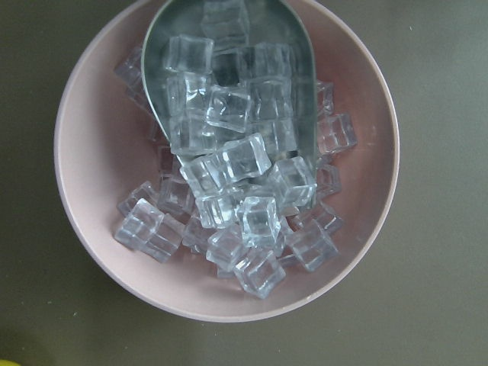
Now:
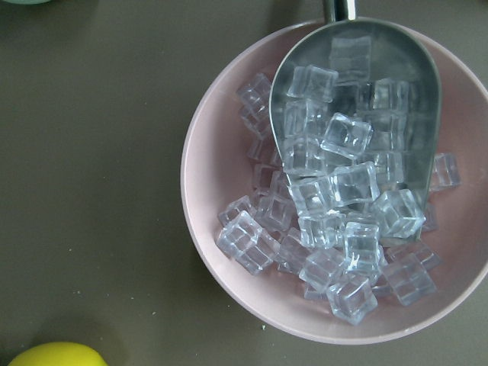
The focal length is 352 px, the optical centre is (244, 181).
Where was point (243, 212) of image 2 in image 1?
[140, 200]
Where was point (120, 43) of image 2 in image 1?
out of view
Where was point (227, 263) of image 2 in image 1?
[129, 256]
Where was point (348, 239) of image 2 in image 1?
[246, 215]
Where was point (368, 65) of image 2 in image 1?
[243, 29]
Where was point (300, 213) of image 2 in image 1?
[196, 194]
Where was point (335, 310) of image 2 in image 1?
[245, 286]
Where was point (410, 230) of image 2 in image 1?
[307, 197]
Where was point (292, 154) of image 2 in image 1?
[179, 133]
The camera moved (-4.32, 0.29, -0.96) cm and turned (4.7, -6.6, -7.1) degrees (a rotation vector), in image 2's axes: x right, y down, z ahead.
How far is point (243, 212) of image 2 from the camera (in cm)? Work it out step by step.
In image 1: (140, 200)
Lens distortion: small
Corrected for the turn = (140, 200) rotated by (-4.7, 6.6, 7.1) degrees = (179, 218)
Disparity in x = 179 - 243 = -64 px
Pixels from centre = 179 - 244 = -65 px
Depth = (focal length * move right - pixels from centre * move ahead) / disparity = (352 * (-4.32) - (-65) * (-0.96)) / (-64) = (-1520.64 - 62.4) / (-64) = -1583.04 / (-64) = 24.7 cm
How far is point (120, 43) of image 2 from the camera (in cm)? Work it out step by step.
In image 1: out of view, so can't triangulate
Depth by eye ≈ 33.5 cm
